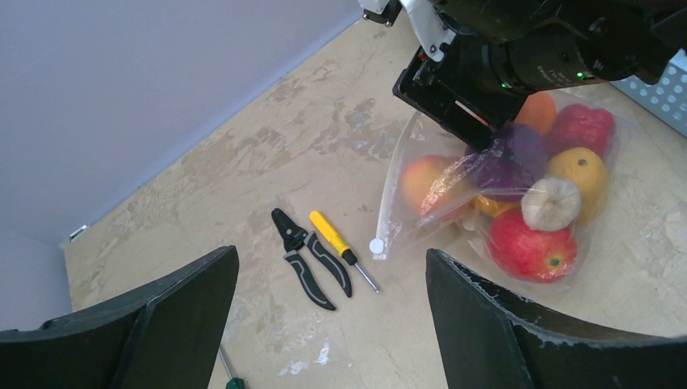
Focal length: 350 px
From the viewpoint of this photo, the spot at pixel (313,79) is 63.4 centimeters away.
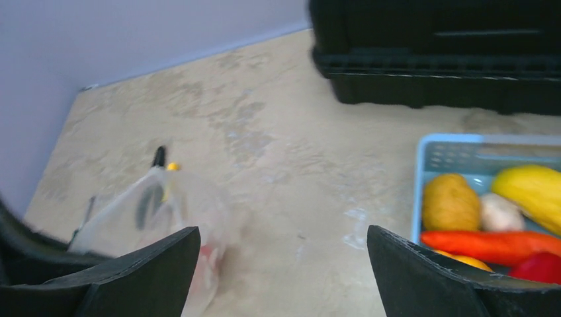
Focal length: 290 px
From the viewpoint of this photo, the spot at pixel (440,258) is 9.4 centimeters away.
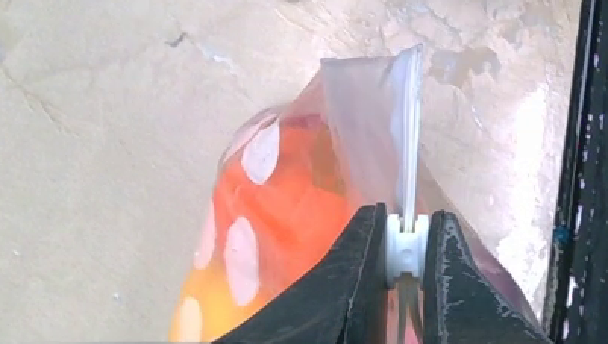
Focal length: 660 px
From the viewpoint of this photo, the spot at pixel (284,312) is 9.1 centimeters away.
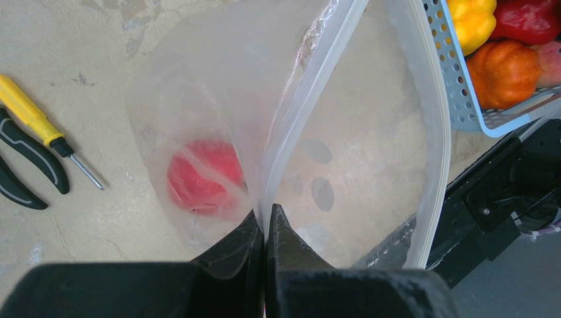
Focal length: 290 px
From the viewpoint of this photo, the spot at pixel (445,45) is 30.8 centimeters away.
